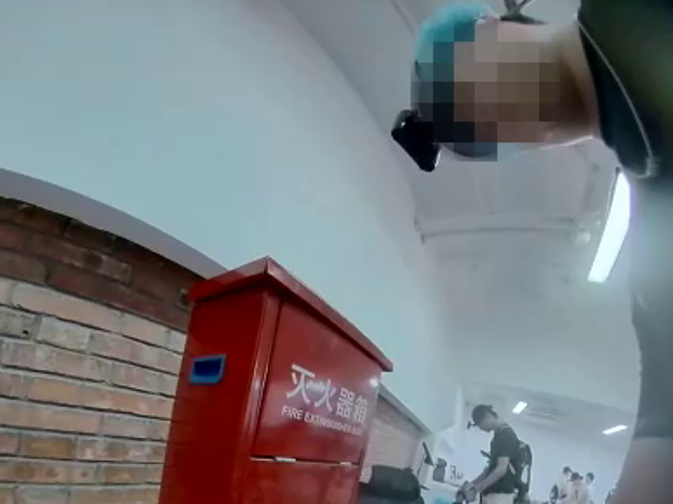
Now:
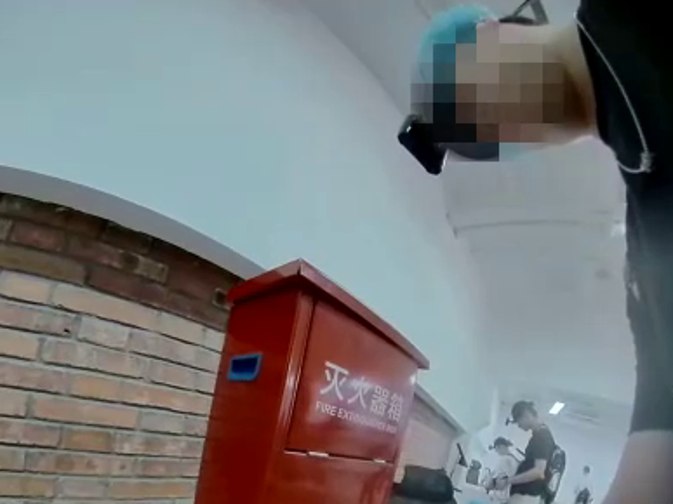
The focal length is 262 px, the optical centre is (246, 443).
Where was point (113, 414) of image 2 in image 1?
[74, 419]
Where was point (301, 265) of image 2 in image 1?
[268, 263]
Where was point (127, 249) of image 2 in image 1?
[90, 248]
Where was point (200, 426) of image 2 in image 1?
[164, 430]
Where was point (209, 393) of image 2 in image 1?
[171, 396]
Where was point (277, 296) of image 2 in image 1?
[241, 295]
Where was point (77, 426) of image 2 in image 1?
[36, 432]
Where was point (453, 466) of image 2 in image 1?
[419, 465]
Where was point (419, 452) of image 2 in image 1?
[386, 452]
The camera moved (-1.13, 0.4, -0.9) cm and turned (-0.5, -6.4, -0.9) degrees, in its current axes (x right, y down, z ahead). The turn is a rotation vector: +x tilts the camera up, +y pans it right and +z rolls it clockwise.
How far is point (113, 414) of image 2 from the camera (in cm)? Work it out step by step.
In image 1: (74, 419)
Lens distortion: too large to triangulate
Depth ≈ 56.6 cm
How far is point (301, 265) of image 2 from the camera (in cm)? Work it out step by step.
In image 1: (268, 263)
Lens distortion: too large to triangulate
Depth ≈ 25.4 cm
